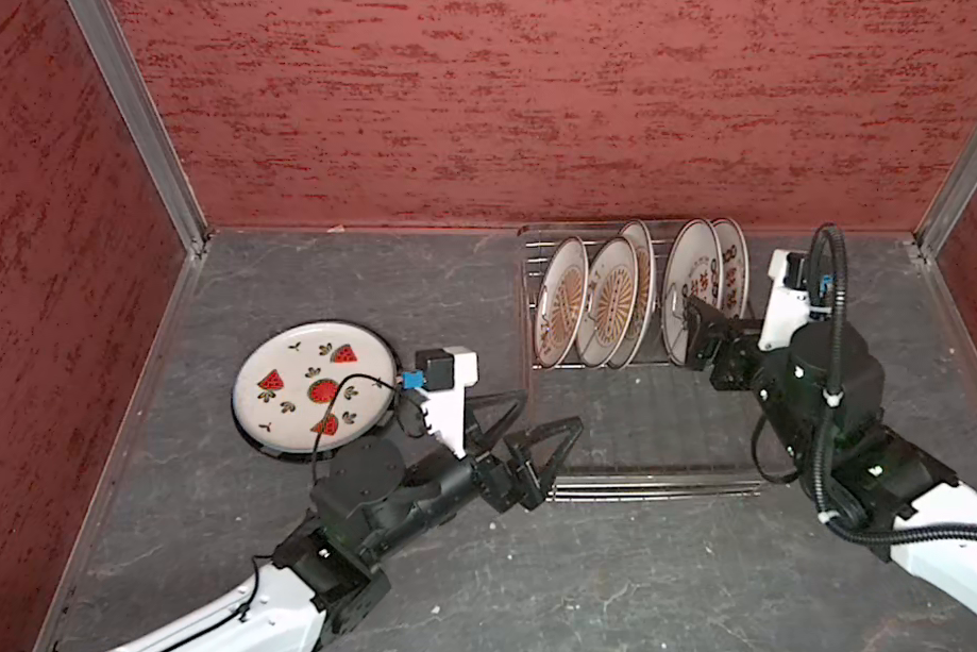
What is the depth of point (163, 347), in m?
1.16
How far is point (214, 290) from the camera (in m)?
1.17
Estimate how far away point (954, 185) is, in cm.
118.6
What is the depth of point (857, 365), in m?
0.57
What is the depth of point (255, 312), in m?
1.14
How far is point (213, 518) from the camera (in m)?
0.93
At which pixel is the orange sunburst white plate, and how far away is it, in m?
(559, 308), 1.090 m
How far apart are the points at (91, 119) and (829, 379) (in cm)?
94.9
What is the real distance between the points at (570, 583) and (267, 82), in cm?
77.5
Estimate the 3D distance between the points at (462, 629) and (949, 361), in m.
0.79
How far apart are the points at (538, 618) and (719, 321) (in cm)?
40.4
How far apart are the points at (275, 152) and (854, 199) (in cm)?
90.9
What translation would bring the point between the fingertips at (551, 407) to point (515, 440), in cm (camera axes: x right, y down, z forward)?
-3.3, 1.5, -9.4
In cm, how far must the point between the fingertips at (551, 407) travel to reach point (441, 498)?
13.9
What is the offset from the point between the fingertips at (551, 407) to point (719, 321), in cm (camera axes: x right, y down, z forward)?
15.2, -8.3, -3.5
